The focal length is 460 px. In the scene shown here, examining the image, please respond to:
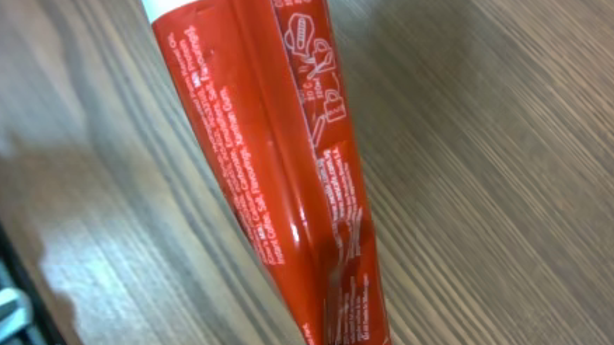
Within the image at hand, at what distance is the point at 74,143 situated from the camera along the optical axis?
0.328m

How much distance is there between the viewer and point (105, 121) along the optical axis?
329mm

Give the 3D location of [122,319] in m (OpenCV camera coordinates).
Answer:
(-0.118, 0.094, 0.289)

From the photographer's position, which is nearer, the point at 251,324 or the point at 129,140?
the point at 251,324

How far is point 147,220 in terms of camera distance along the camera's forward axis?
305 millimetres

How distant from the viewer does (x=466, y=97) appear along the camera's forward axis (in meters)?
0.291

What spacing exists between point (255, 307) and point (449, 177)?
145 mm

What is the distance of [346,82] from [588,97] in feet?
0.497

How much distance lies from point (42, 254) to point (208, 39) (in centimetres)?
29.5

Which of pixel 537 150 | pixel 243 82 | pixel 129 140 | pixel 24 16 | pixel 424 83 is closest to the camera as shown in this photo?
pixel 243 82

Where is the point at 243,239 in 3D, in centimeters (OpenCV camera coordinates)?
(-4.1, 4.3, 29.1)

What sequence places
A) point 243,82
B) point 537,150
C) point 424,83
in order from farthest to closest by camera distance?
point 424,83, point 537,150, point 243,82

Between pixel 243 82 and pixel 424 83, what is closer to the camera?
pixel 243 82

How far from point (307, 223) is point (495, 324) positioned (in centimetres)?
21.8

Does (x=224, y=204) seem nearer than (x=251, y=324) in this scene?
No

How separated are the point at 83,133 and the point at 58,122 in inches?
0.91

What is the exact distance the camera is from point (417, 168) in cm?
28.4

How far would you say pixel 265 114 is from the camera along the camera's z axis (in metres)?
0.078

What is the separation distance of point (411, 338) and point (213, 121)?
0.732 ft

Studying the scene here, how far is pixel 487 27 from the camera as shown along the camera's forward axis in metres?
0.302

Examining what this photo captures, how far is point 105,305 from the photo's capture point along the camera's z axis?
0.962 feet

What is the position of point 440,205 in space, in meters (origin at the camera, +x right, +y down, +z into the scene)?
(0.082, 0.020, 0.276)

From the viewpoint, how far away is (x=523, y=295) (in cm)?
25.5
